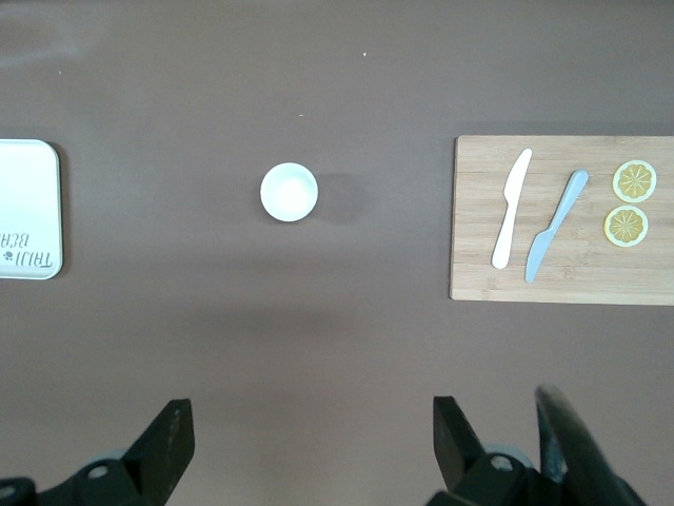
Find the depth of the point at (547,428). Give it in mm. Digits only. 108
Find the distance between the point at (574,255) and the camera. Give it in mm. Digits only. 579
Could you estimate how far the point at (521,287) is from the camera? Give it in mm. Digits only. 590
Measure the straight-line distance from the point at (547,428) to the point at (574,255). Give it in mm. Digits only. 550
